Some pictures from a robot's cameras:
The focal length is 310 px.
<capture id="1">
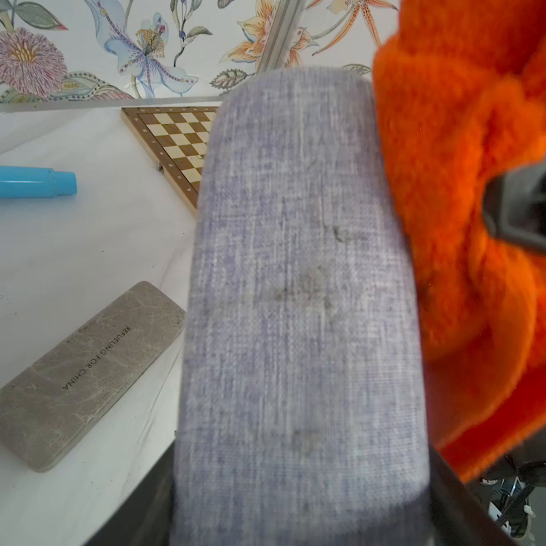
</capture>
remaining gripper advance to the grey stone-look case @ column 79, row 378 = 128 millimetres
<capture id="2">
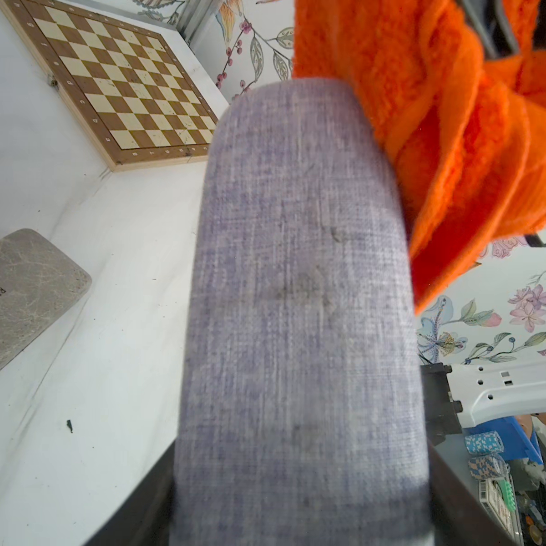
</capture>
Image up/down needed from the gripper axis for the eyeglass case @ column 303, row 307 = Up
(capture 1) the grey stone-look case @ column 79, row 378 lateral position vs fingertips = 186 millimetres left
